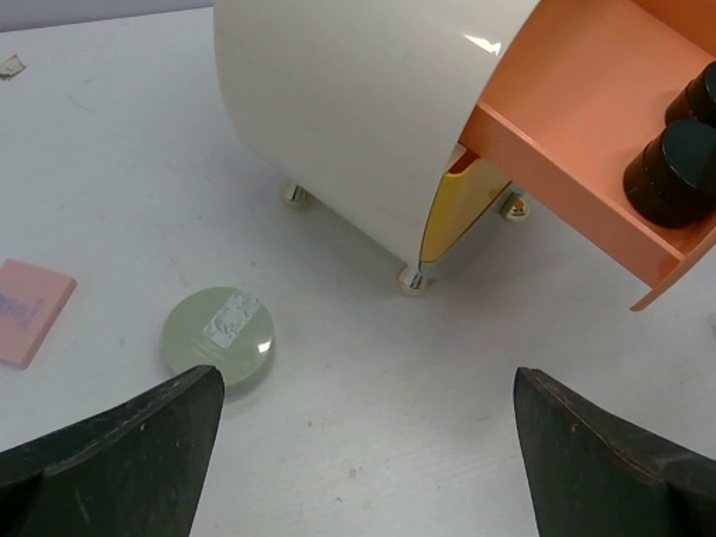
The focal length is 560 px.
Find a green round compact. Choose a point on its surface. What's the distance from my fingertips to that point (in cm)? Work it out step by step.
Where the fingertips would meet: at (364, 380), depth ≈ 14.9 cm
Green round compact: at (221, 327), depth ≈ 38.4 cm
Forward = object depth − fingertip depth = 38.4 − 14.9 = 23.5 cm
Right of the fingertips ≈ -10.8 cm
Down from the fingertips ≈ -1.0 cm
Total distance = √(forward² + right² + down²) = √(23.5² + (-10.8)² + (-1.0)²) = 25.9 cm
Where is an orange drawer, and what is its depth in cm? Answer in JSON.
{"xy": [579, 93], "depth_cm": 31.3}
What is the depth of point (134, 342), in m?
0.402
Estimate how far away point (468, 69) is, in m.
0.247
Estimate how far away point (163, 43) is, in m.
0.537
